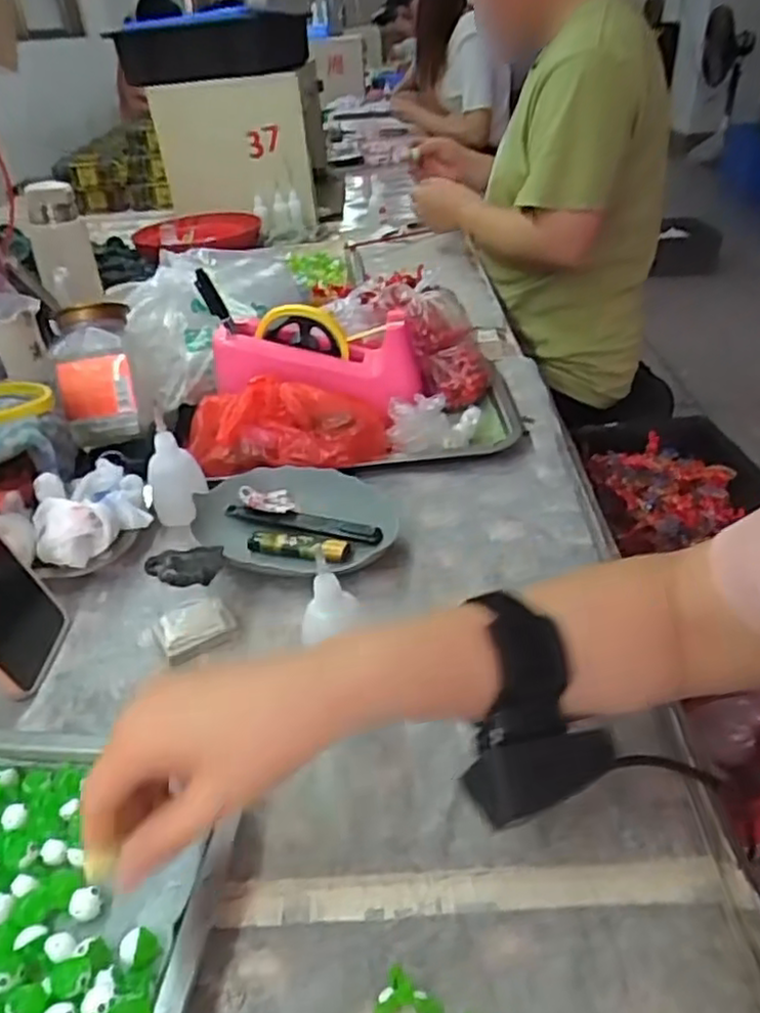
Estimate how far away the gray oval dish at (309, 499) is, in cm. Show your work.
Edge pixels: (194, 520), (399, 530)
Real span ≈ 16.3 cm
Span in pixels = √((399 - 194)² + (530 - 520)²) = 205 px
Focal length ≈ 710 px
Distance from the camera = focal length × real span / span in pixels = 710 × 16.3 / 205 = 56.5 cm
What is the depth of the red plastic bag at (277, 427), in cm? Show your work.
Edge pixels: (190, 431), (387, 417)
Real span ≈ 17.5 cm
Span in pixels = √((387 - 190)² + (431 - 417)²) = 197 px
Distance from the camera = focal length × real span / span in pixels = 710 × 17.5 / 197 = 63.1 cm
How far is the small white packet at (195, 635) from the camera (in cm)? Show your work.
Edge pixels: (158, 645), (230, 611)
Real span ≈ 5.5 cm
Span in pixels = √((230 - 158)² + (645 - 611)²) = 80 px
Distance from the camera = focal length × real span / span in pixels = 710 × 5.5 / 80 = 48.8 cm
